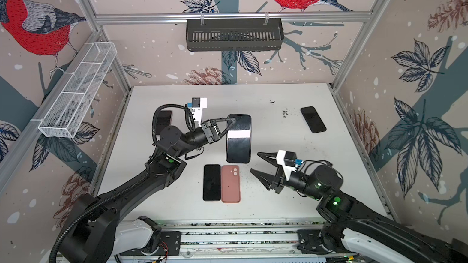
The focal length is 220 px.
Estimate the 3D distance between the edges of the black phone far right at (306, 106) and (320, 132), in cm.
15.1
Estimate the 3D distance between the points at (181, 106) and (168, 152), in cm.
16.4
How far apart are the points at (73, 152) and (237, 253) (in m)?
0.71
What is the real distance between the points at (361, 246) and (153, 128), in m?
0.64
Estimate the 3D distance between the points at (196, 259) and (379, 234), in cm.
53.7
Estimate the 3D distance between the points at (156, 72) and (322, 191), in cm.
99.2
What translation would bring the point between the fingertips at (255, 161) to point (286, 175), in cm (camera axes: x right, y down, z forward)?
7.6, 2.1, -7.2
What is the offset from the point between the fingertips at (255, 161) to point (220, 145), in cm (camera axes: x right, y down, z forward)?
-10.9, -5.3, -2.0
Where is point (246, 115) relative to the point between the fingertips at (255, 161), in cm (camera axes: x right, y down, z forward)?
-2.8, -14.3, -0.6
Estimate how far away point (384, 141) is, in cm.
89.5
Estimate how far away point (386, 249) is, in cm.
54.8
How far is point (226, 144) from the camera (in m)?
0.66
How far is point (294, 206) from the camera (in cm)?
84.4
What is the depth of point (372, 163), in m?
0.99
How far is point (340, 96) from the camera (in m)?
1.26
